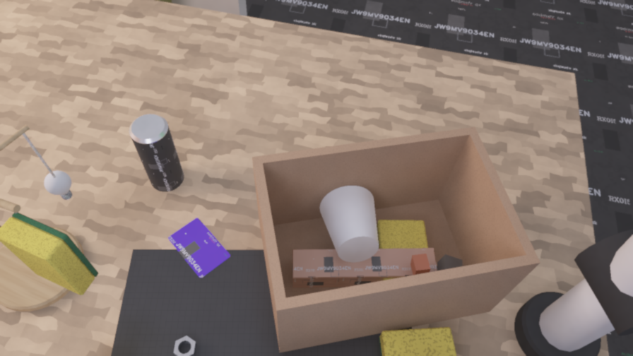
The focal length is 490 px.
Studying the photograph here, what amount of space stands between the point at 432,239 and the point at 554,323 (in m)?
0.201

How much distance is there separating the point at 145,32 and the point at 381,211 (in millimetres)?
602

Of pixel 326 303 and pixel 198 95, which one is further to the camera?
pixel 198 95

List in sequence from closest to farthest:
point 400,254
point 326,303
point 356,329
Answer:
1. point 326,303
2. point 356,329
3. point 400,254

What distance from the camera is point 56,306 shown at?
0.673m

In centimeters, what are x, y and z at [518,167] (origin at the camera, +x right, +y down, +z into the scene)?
(34.4, -1.9, 83.9)

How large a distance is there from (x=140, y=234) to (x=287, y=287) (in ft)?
0.779

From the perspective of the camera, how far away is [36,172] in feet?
2.595

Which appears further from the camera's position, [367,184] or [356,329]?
[367,184]

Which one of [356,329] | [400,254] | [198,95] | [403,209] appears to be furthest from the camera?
[198,95]

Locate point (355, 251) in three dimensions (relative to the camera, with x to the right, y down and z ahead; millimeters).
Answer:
(52, 100, 667)

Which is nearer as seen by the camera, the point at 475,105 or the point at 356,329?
the point at 356,329

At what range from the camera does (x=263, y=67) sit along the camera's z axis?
945 millimetres

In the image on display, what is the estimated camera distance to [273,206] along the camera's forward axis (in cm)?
70.6

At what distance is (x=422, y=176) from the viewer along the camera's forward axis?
2.365 ft

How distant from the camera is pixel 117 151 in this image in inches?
32.32

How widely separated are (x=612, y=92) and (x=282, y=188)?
183.2 cm

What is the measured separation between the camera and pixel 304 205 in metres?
0.721

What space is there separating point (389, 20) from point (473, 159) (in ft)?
5.446

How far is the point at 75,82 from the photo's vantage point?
0.903 meters

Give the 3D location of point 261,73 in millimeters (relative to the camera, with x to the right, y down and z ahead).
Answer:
(-106, -198, 935)

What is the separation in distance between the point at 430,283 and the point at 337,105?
17.59 inches

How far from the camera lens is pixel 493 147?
0.861 m
